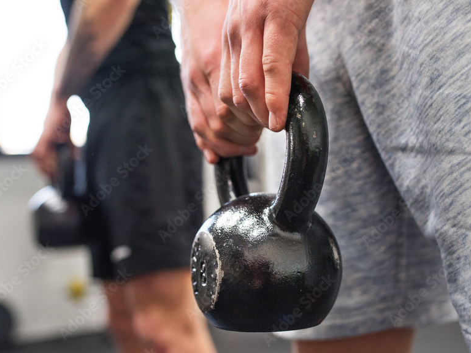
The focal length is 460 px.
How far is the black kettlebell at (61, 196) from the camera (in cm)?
120.9
